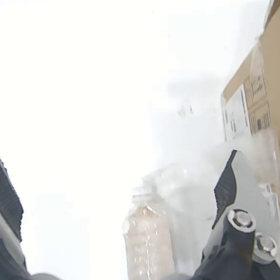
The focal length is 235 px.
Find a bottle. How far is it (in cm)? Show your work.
Pixel: (147, 241)
Endpoints: (125, 238), (170, 234)
Span in the image = √((170 - 125)² + (238 - 234)²) = 45 px
True span ≈ 6.4 cm
Depth = focal length × true span / span in the image = 235 × 6.4 / 45 = 33.4 cm
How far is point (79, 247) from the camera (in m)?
0.368
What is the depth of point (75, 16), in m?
0.449
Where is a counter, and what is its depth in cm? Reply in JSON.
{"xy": [82, 75], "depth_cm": 42.0}
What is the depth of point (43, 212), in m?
0.388
